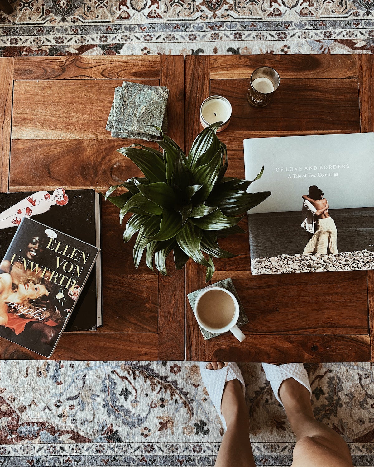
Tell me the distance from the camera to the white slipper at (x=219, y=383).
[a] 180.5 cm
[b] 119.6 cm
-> b
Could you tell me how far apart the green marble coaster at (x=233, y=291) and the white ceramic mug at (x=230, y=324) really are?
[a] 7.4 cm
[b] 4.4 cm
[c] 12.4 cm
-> a
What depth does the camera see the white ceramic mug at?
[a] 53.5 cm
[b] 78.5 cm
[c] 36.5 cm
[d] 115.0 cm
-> b
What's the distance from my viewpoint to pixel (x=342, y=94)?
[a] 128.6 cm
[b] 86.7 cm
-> b
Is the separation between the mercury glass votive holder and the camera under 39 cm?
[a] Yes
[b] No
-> b
